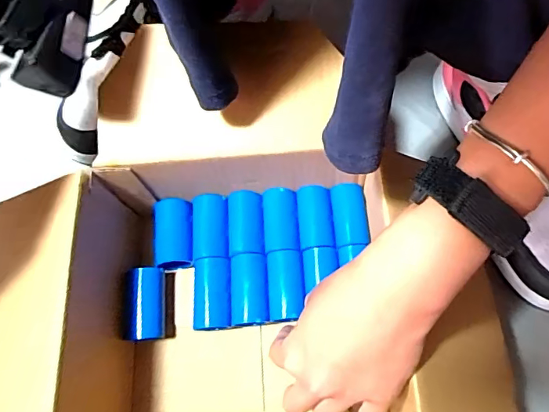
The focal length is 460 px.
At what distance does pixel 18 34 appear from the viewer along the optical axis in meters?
0.270

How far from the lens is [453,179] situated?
22.0 centimetres

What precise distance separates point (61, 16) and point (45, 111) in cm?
19.3

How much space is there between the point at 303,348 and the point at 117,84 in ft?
0.734

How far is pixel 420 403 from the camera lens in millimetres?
265

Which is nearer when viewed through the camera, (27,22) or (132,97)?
(27,22)

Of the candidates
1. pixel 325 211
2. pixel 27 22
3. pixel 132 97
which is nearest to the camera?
pixel 27 22

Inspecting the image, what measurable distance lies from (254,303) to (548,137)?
0.242m

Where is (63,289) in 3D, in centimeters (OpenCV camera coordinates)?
(-12.8, 5.1, 30.6)

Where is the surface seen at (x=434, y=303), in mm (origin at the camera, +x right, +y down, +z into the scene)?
(83, 51, 233)

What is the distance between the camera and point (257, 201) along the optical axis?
1.291ft

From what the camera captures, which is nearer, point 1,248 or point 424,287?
point 424,287

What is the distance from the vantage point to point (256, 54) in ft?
1.100

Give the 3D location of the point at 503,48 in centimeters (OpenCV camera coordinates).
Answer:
(12.9, -8.9, 24.3)

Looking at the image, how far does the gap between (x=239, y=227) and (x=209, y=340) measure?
9.3cm

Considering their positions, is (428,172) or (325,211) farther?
(325,211)

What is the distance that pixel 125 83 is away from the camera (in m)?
0.341

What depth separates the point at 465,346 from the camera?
29.7 centimetres

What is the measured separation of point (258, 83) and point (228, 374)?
0.225 metres

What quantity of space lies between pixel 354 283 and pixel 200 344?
179mm

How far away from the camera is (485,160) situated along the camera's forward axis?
21.5cm

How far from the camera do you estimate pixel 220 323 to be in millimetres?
363

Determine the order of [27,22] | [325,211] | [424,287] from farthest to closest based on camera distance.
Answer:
[325,211] > [27,22] > [424,287]
